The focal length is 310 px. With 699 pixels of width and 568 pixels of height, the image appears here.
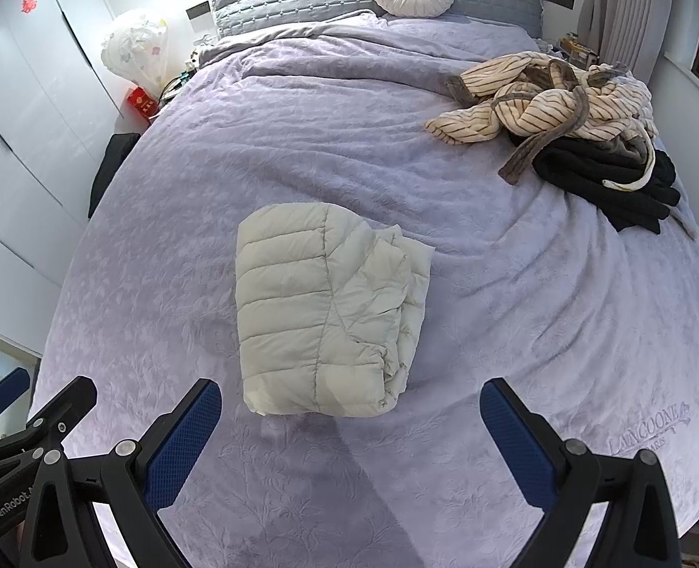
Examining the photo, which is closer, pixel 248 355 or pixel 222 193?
pixel 248 355

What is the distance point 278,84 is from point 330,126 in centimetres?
39.0

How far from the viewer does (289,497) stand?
0.269m

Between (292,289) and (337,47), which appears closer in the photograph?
(292,289)

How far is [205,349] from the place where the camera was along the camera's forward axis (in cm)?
39.6

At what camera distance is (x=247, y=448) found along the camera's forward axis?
1.015 ft

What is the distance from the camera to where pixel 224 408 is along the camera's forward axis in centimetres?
35.5

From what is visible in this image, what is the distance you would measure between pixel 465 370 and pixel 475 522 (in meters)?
0.178

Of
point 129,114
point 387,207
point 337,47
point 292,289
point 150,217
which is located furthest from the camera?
point 129,114

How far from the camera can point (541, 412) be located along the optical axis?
277 millimetres

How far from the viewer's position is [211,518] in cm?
26.8

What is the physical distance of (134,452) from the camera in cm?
6.1

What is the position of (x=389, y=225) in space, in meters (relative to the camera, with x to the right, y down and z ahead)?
(0.061, -0.090, 0.464)

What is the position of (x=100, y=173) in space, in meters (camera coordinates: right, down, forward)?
(-1.499, -0.680, 1.301)

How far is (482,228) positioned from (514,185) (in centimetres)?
14.7

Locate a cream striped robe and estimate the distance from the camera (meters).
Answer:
[542,99], 0.392 meters

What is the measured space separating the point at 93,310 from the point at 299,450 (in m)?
0.511

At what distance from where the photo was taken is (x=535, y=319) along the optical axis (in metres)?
0.331
